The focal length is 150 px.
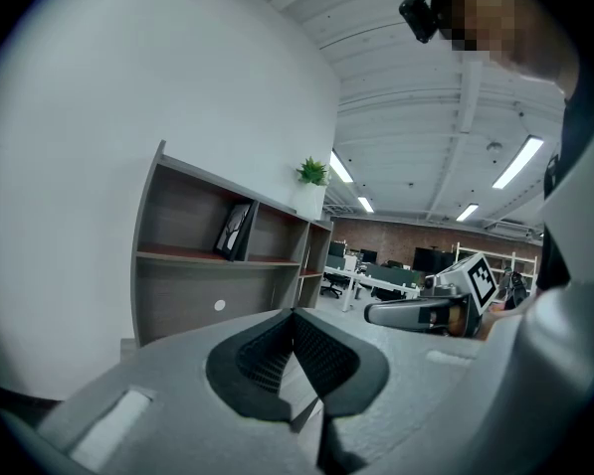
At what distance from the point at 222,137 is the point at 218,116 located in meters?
0.086

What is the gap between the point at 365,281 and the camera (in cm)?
240.6

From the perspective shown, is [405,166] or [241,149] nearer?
[241,149]

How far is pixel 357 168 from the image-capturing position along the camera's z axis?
2901mm

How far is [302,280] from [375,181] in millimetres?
3313

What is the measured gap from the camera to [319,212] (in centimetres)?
105.7

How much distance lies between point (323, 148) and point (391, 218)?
4577 millimetres

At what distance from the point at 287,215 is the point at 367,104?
1933 mm

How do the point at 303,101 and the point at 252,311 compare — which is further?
the point at 303,101

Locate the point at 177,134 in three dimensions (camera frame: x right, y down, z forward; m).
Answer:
(-0.379, -0.328, 0.344)

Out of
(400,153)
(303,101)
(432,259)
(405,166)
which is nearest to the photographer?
(303,101)

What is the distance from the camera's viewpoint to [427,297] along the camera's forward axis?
0.164m

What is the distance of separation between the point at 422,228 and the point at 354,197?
259.6 centimetres

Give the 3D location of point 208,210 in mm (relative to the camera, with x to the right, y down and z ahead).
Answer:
(-308, -95, 474)

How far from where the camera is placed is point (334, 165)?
2.206 m

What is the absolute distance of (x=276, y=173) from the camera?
69.6cm

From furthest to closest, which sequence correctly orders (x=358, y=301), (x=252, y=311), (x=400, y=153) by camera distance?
(x=358, y=301) > (x=400, y=153) > (x=252, y=311)

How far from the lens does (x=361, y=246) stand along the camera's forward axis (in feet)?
16.119

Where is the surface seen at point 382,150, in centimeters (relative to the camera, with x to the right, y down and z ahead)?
(146.6, -148.8, 215.6)

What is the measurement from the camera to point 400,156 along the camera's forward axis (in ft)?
7.046

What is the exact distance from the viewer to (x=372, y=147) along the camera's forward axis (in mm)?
2162

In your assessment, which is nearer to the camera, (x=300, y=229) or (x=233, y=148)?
(x=233, y=148)

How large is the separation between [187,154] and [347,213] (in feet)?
16.191
